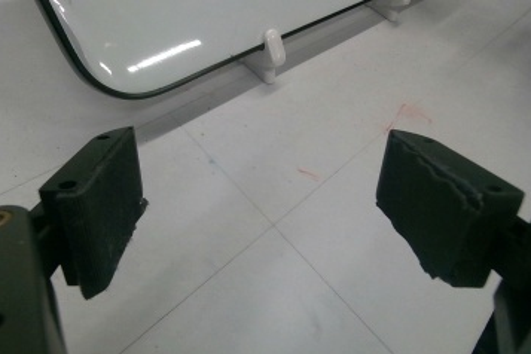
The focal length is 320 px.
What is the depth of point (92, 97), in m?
0.195
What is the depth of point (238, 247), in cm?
16.2
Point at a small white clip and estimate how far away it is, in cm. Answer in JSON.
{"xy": [264, 60], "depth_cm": 21.5}
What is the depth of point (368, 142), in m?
0.217
